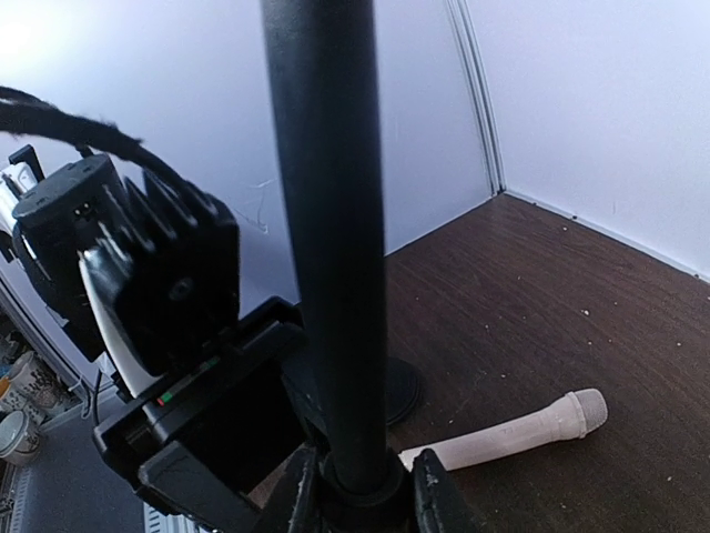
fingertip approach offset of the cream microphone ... 153 millimetres.
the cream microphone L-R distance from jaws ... 204 millimetres to the right.
